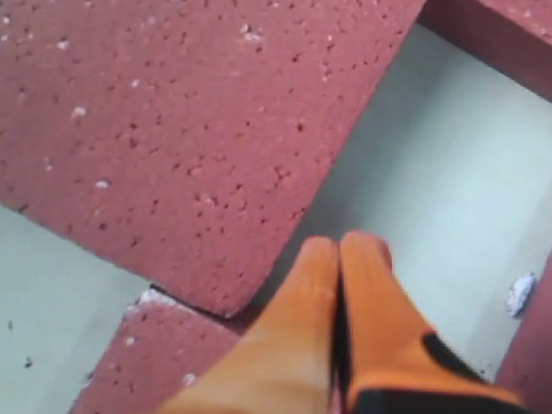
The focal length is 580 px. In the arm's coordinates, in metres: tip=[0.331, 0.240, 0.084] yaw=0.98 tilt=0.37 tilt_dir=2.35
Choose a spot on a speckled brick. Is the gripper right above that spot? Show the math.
Speckled brick: pixel (187, 31)
Where the gripper would land: (318, 213)
Gap right in the image ~ -0.040 m
Gap up in the image ~ 0.058 m
Image right, in the arm's axes = (cos(yaw), sin(yaw)) = (cos(0.98), sin(0.98)) = (0.557, 0.830)
Image up, in the arm's axes = (-sin(yaw), cos(yaw)) = (-0.830, 0.557)
Move = gap right * image right + gap up * image up = -0.040 * (0.557, 0.830) + 0.058 * (-0.830, 0.557) = (-0.070, -0.001) m
Goal = tip + move = (0.331, 0.240) + (-0.070, -0.001) = (0.261, 0.239) m
Length of the move = sqrt((-0.070)**2 + (-0.001)**2) = 0.070 m
Lined up (within 0.02 m)? 0.070 >= 0.02, so no
